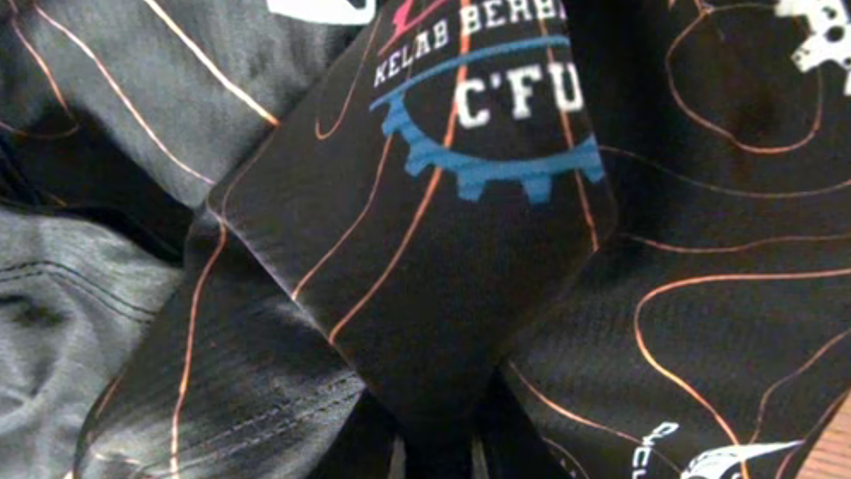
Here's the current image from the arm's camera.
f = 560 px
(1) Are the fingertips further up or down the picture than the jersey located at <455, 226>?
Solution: down
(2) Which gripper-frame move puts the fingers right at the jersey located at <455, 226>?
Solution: right 0.3 cm / up 3.4 cm / back 0.3 cm
